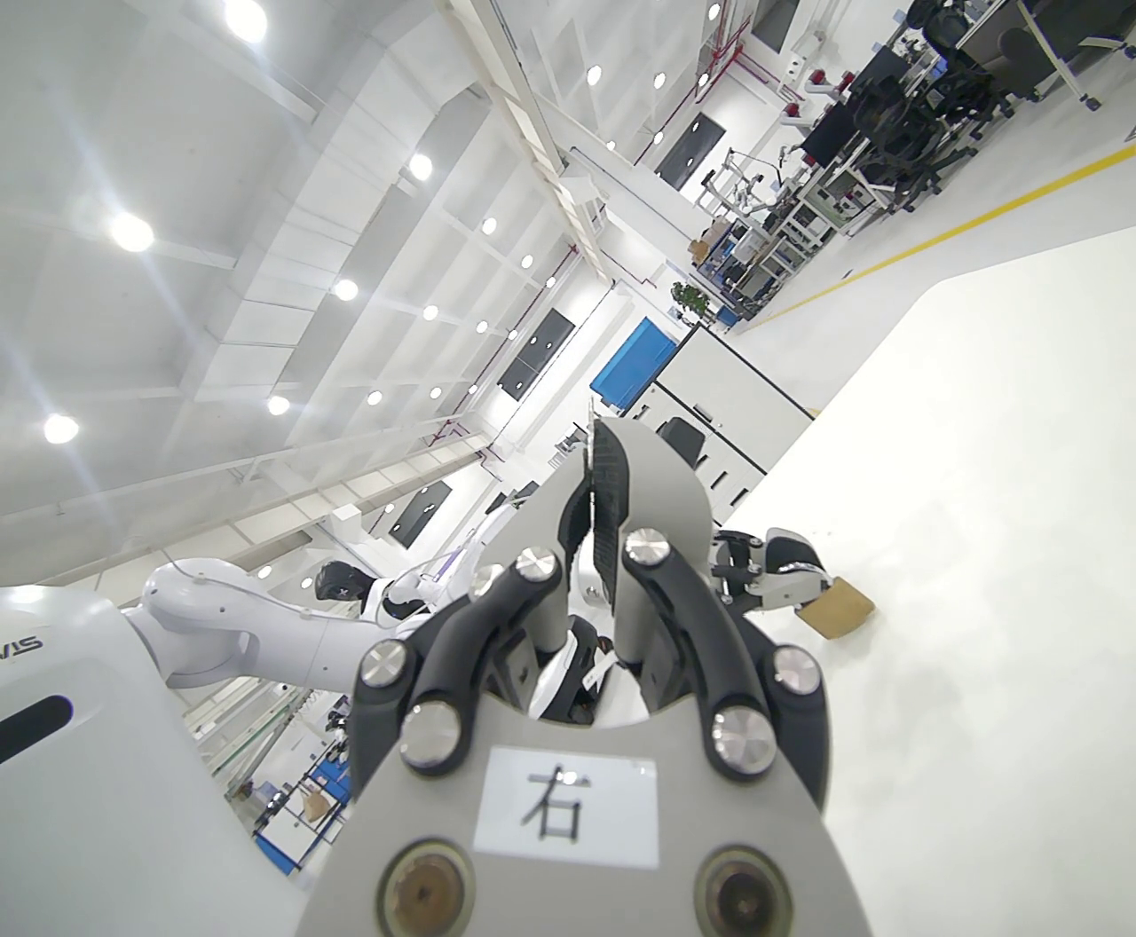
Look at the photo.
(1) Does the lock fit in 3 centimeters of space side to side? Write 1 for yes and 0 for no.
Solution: 0
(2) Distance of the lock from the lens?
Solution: 31.5 centimeters
